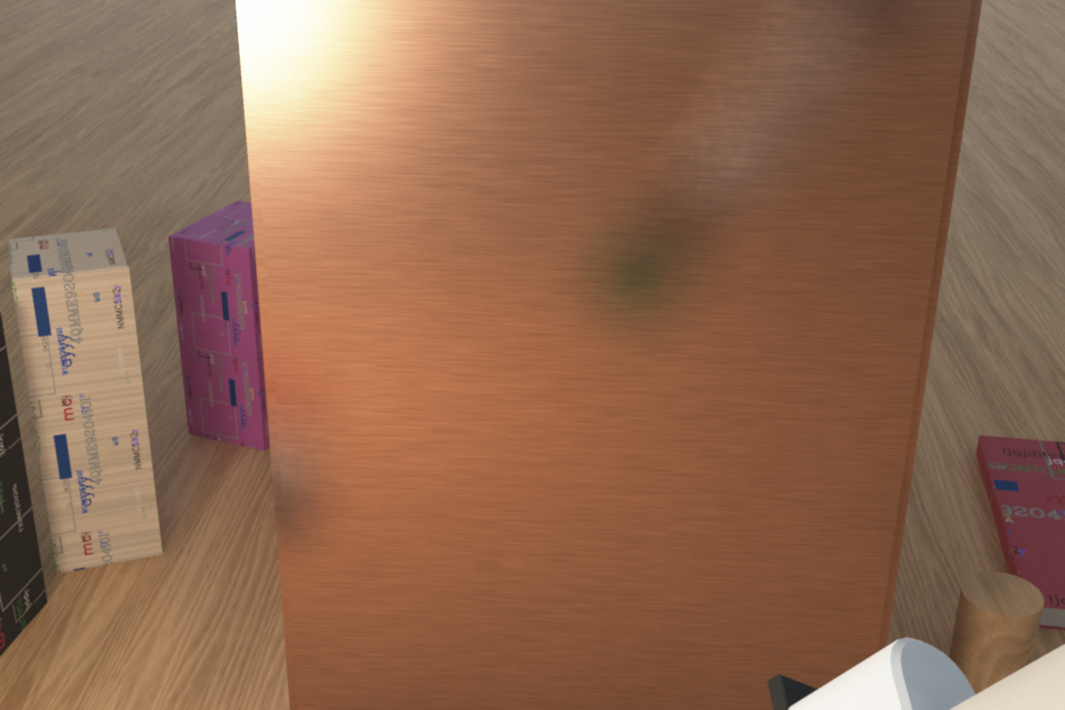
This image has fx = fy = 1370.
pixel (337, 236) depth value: 63.5 centimeters
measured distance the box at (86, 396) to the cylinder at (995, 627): 55.5 centimeters
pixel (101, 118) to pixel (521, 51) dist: 144.9 centimeters
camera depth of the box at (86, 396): 84.4 centimeters
